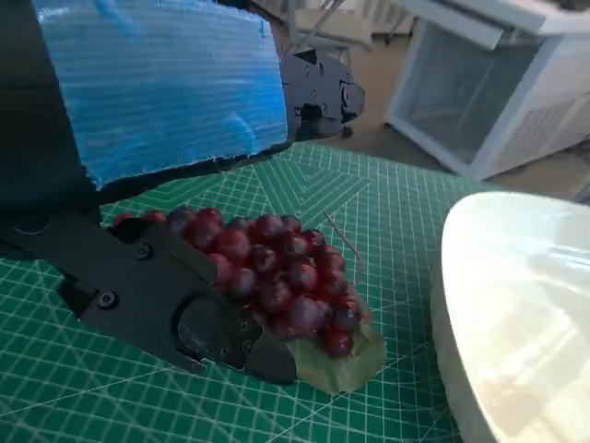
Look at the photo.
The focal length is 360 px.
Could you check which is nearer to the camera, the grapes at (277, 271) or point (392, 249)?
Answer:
grapes at (277, 271)
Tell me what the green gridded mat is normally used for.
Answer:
It is normally used to protect a work surface while cutting and to help line things up.
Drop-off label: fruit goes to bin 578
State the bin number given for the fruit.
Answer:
The fruit goes to bin 578.
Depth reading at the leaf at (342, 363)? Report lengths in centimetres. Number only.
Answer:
19.4
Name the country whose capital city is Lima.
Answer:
Peru
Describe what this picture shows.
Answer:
A black robotic gripper with blue tape on it reaches around a bunch of red grapes on a green gridded mat, with a white container to the right.
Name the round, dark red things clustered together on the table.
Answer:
A bunch of grapes
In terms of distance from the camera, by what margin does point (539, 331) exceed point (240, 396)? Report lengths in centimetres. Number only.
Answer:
6.7
